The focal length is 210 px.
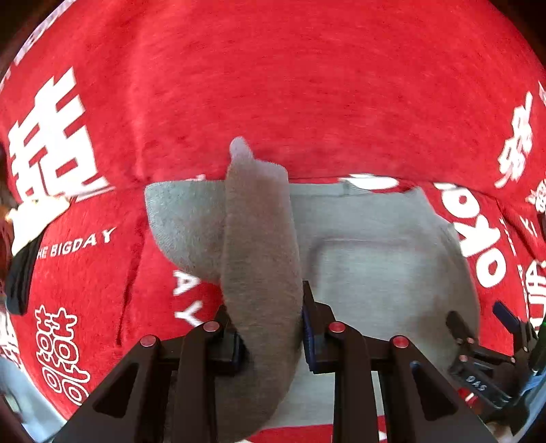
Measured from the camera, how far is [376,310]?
17.1cm

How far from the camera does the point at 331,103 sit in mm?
173

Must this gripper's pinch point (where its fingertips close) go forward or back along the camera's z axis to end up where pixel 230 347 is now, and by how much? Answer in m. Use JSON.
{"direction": "back", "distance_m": 0.058}

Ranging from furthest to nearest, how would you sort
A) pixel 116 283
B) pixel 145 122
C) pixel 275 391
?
pixel 116 283 → pixel 145 122 → pixel 275 391

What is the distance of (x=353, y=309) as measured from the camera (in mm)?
175

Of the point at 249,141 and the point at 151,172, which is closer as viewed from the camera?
the point at 249,141

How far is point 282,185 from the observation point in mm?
158

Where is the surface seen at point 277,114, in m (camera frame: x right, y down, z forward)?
(0.003, -0.117, 0.187)

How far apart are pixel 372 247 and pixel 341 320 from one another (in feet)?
0.283

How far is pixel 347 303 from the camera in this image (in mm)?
178

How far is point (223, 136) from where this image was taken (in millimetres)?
210

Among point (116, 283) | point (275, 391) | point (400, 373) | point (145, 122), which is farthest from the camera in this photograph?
point (116, 283)

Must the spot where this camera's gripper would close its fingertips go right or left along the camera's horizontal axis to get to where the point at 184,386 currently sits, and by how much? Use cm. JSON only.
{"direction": "left", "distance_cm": 2.7}

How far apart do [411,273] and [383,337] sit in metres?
0.075

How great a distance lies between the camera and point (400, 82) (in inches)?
5.60

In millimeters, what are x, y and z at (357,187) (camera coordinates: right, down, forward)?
(110, -60, 262)

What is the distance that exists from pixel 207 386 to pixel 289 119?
0.217 m

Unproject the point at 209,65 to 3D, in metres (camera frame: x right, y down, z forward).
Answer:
(-0.061, -0.156, 0.145)

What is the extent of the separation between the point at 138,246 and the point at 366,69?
1.210ft

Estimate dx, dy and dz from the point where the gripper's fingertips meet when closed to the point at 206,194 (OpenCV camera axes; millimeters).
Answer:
(-48, -61, 13)

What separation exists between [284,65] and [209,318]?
0.254 m

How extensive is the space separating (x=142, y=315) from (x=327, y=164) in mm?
294

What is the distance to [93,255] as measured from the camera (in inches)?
9.46

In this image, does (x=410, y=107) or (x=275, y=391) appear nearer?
(x=275, y=391)

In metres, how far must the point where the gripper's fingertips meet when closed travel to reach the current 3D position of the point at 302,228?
0.114

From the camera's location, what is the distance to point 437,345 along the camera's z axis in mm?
147

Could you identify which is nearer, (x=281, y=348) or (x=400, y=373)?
(x=400, y=373)
